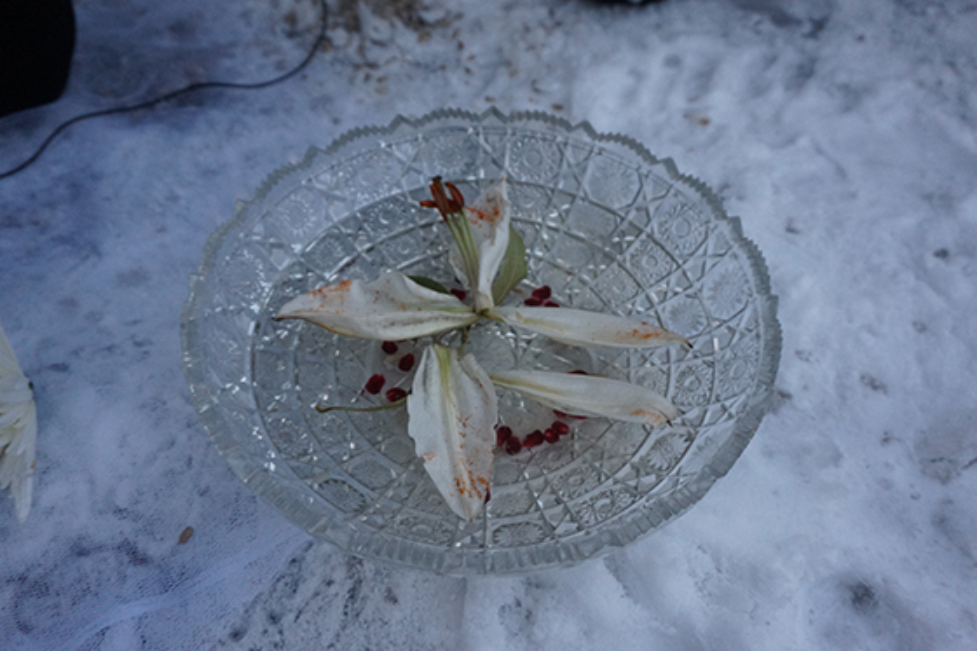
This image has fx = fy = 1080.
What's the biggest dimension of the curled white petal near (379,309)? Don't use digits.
Ninety-four millimetres
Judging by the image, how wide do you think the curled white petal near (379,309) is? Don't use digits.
Thirty-one millimetres
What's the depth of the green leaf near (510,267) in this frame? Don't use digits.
Five hundred eighty-three millimetres
